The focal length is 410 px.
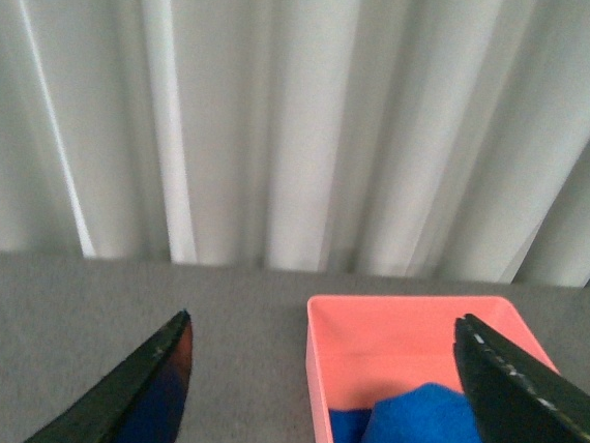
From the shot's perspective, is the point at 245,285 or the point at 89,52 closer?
the point at 89,52

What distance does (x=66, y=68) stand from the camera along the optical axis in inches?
18.73

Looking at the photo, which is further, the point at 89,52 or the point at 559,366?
the point at 559,366

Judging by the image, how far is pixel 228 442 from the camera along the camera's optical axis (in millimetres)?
427

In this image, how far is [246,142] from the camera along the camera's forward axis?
1.878ft

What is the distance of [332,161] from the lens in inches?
21.35

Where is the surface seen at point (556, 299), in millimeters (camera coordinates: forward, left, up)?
(666, -420, -126)

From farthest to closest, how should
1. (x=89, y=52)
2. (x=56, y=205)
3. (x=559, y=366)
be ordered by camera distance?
(x=56, y=205)
(x=559, y=366)
(x=89, y=52)

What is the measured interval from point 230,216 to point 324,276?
178 millimetres

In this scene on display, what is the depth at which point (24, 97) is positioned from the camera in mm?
536

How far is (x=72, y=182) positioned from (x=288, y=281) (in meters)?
0.341

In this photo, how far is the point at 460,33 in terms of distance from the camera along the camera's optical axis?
45.8 centimetres

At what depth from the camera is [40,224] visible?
0.650 m

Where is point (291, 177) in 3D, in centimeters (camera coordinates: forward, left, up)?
(57.1, 0.5, 6.0)

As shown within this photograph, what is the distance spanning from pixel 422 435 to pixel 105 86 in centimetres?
52.7

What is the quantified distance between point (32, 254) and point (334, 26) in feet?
1.865

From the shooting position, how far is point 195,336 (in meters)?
0.538
